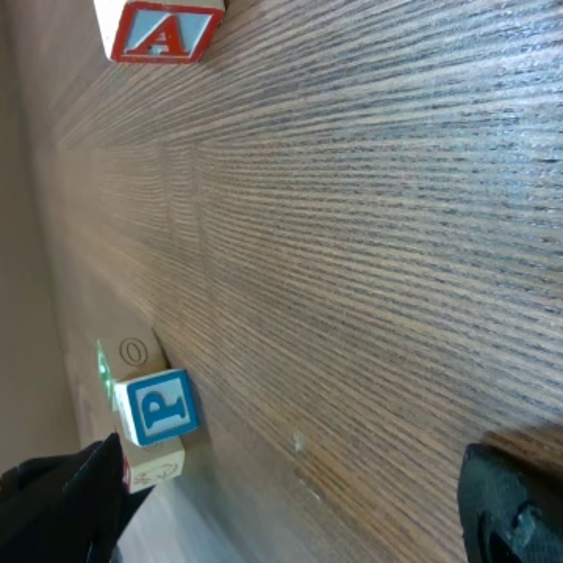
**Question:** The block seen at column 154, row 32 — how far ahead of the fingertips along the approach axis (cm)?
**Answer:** about 9.1 cm

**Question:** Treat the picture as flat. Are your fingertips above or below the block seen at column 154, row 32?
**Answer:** below

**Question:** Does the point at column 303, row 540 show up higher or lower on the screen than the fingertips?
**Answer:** lower

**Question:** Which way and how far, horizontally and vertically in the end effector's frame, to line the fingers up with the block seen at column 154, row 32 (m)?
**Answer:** left by 0.041 m; up by 0.076 m

